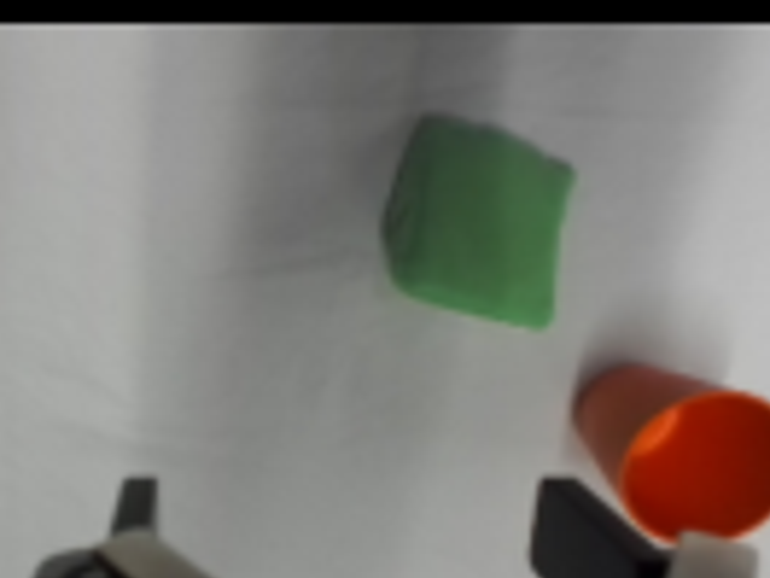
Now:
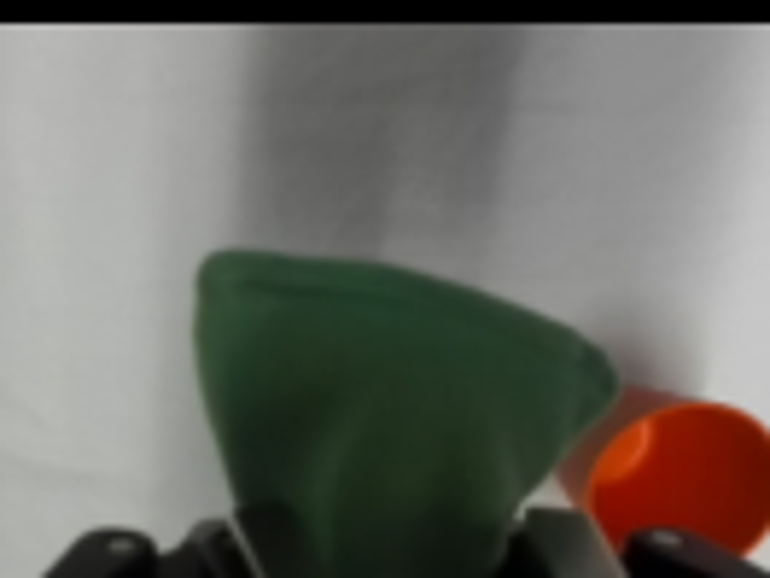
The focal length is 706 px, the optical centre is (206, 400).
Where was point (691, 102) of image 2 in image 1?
[728, 107]
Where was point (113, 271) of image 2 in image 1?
[180, 261]
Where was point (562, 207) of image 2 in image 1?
[602, 205]
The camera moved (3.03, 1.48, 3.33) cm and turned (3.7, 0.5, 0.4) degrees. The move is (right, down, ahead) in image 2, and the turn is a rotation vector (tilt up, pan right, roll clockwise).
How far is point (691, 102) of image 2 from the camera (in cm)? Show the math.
Match in image 1: (728, 107)
Lens distortion: small
With the camera's turn undone = (728, 107) rotated by (-3.7, -0.5, -0.4) degrees = (704, 157)
Disparity in y = 157 - 102 = 55 px
Pixels from centre = 157 - 400 = -243 px
Depth = (focal length * move down - pixels from centre * move ahead) / disparity = (706 * 1.48 - (-243) * 3.33) / 55 = (1044.88 - (-809.19)) / 55 = 1854.07 / 55 = 33.7 cm
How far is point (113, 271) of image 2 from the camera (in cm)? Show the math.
Match in image 1: (180, 261)
Lens distortion: small
With the camera's turn undone = (180, 261) rotated by (-3.7, -0.5, -0.4) degrees = (173, 308)
Disparity in x = 173 - 113 = 60 px
Pixels from centre = 173 - 206 = -33 px
Depth = (focal length * move right - pixels from centre * move ahead) / disparity = (706 * 3.03 - (-33) * 3.33) / 60 = (2139.18 - (-109.89)) / 60 = 2249.07 / 60 = 37.5 cm
